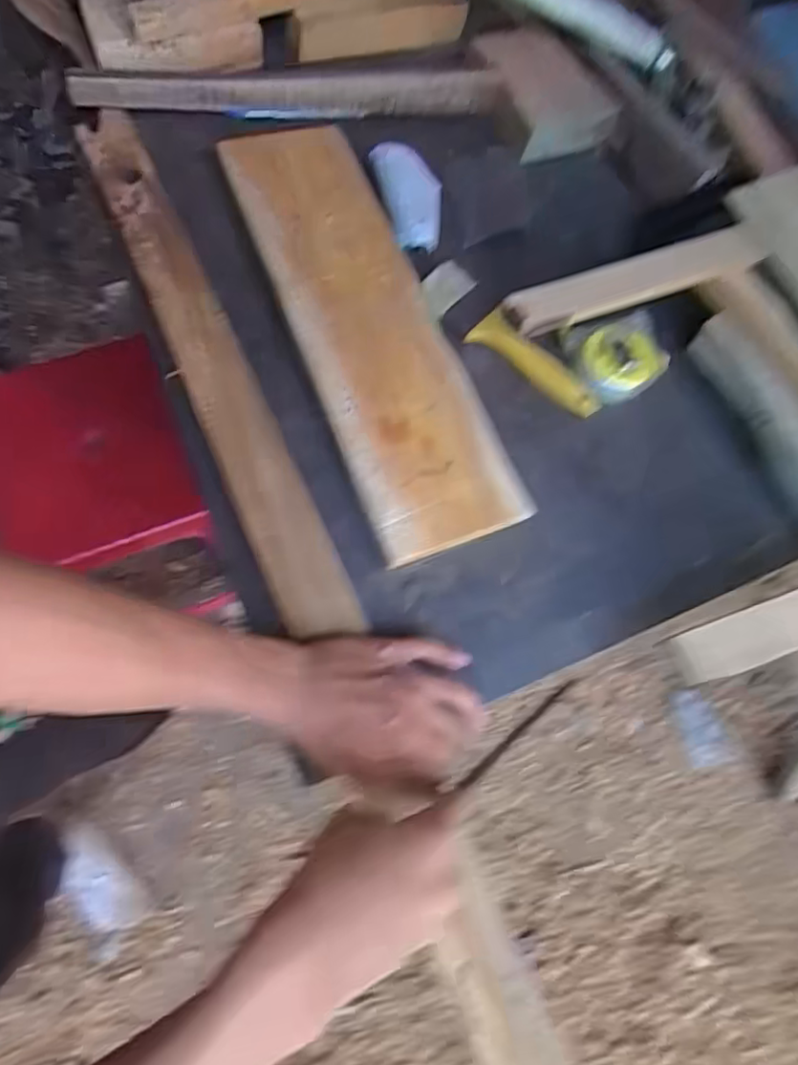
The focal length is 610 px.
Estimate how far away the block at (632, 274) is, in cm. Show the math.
Edge pixels: (513, 319), (755, 245)
Real size ≈ 19.9 cm
Size in pixels = √((755 − 513)² + (319 − 245)²) = 253 px
Depth = focal length × real size / size in pixels = 610 × 19.9 / 253 = 48.0 cm
